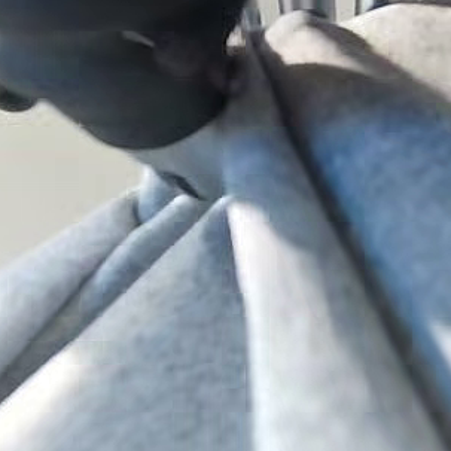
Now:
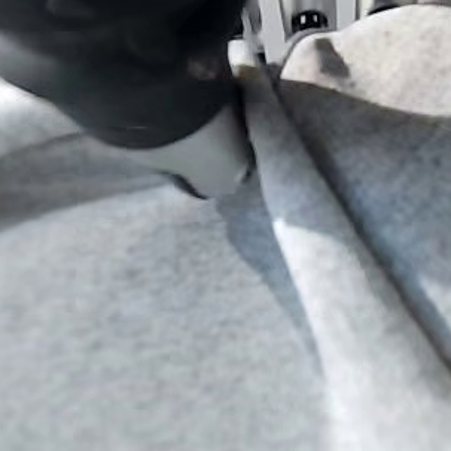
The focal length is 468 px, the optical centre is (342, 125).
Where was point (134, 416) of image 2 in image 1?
out of view
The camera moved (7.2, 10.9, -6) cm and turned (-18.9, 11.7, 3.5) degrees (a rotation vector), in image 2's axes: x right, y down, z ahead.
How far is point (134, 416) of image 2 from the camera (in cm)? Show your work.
Match in image 1: out of view, so can't triangulate
Estimated depth ~ 8.3 cm
